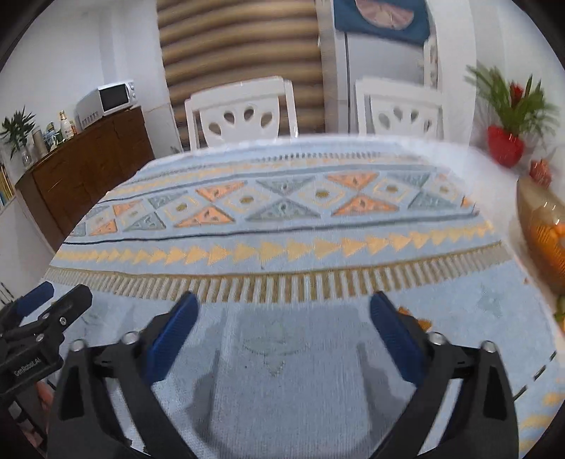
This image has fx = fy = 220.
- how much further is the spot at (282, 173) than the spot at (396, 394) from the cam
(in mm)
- I'd say 236 mm.
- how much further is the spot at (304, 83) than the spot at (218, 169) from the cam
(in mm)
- I'd say 1064 mm.
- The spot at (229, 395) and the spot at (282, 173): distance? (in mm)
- Approximately 305 mm.
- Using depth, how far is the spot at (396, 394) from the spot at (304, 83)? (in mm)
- That's roughly 1859 mm.
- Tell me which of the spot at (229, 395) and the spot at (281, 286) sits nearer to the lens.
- Closer: the spot at (229, 395)
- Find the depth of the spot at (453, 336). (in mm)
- Somewhere near 120 mm.
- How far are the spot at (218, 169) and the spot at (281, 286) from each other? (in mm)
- I get 271 mm.
